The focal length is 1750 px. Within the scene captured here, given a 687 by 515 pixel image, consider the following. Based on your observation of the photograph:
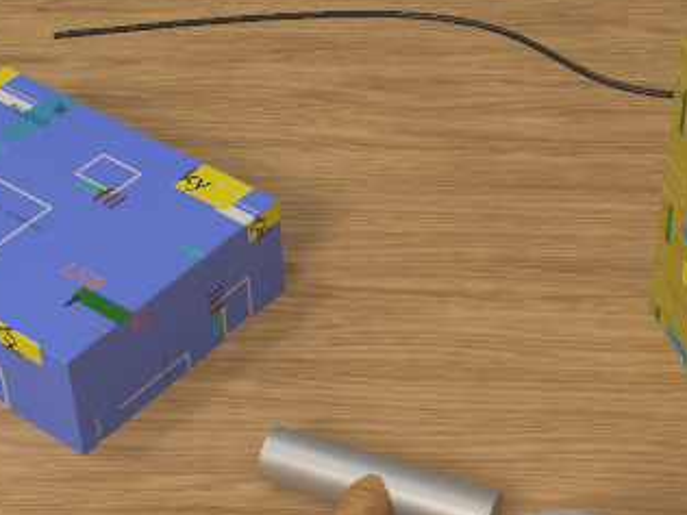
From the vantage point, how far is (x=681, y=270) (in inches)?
33.25

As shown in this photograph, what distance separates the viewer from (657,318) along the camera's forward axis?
88.9cm

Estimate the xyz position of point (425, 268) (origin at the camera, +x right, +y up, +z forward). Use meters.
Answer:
(0.043, -0.006, 0.928)

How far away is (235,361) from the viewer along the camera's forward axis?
877 millimetres

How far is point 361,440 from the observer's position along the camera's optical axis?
83.4 centimetres

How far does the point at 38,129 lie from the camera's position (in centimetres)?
92.6

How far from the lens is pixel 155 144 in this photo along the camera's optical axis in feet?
2.995

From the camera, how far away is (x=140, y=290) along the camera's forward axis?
826 mm

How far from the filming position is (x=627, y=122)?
3.353 feet

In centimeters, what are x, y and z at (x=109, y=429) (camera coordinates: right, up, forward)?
(-11.2, -8.2, 83.7)

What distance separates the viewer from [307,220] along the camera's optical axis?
961 millimetres
